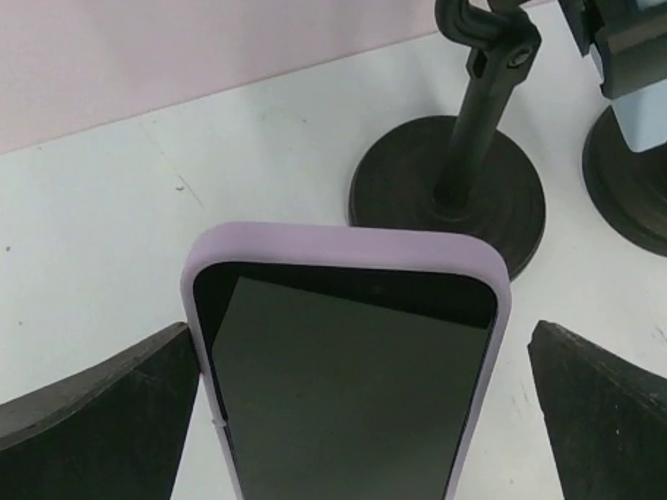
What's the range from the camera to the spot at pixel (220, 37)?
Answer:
33.1 centimetres
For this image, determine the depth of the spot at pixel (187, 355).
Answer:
14.2 centimetres
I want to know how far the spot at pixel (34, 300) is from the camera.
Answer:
32.7 centimetres
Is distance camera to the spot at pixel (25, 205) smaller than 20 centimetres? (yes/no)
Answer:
No
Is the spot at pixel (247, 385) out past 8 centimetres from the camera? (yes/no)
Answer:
Yes
